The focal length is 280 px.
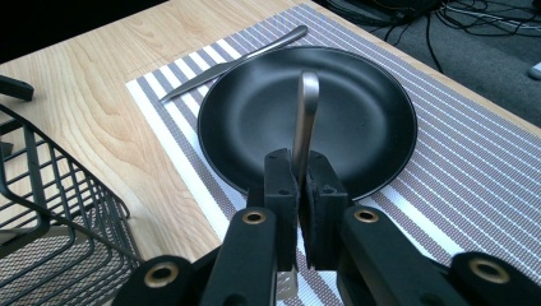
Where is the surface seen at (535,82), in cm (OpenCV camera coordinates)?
(115.6, -30.8, 120.3)

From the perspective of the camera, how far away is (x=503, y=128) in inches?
11.07

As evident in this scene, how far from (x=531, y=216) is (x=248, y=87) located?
0.948ft

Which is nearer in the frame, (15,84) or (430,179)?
(430,179)

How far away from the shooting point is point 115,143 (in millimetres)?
306

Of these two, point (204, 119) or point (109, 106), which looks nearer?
point (204, 119)

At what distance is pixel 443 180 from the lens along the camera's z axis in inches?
9.95

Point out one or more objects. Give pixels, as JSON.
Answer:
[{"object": "fork", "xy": [305, 115]}]

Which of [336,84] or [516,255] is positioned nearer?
[516,255]

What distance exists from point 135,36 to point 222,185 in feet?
1.027

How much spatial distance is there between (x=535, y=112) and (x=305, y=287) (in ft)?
4.597

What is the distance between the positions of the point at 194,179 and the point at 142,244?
0.073 metres

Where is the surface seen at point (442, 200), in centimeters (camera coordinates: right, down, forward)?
(15.1, 4.2, 24.2)

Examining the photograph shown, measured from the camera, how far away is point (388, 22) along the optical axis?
4.881ft

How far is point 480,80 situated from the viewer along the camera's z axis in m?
1.232

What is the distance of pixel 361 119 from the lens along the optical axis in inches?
11.38

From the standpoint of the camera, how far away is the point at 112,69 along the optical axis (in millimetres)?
384

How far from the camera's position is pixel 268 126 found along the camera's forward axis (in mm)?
295
